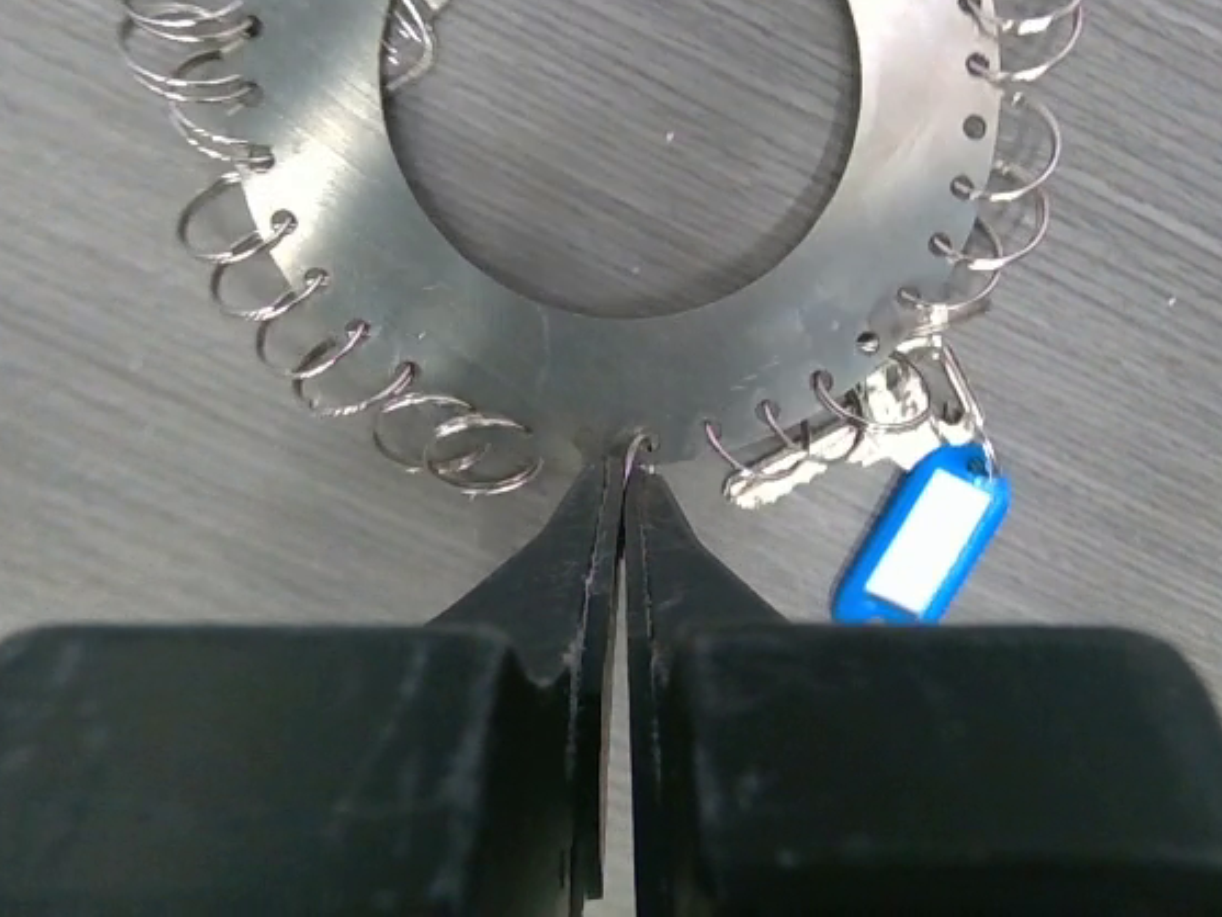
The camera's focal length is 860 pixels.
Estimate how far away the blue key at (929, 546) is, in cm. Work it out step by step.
Real size ≈ 2.3 cm
Endpoints: (879, 516), (971, 572)
Apparent size = √((971 − 879)² + (572 − 516)²) = 108 px
Depth = focal length × real size ÷ apparent size = 860 × 2.3 ÷ 108 = 18.3 cm
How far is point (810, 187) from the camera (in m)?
0.167
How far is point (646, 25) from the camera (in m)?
0.161
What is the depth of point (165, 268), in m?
0.161
